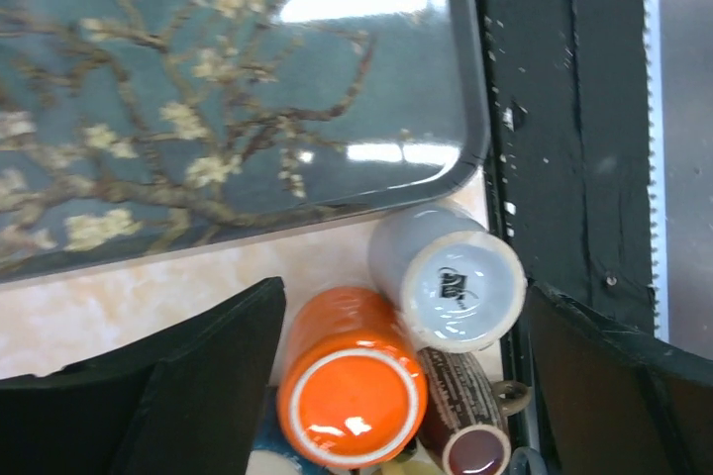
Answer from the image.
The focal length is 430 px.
With respect to the fingers, the light blue mug at (446, 269) is located on the right.
Ignoring sideways offset, the light blue mug at (446, 269) is ahead of the fingertips along the gripper's pointing direction by 5.1 cm.
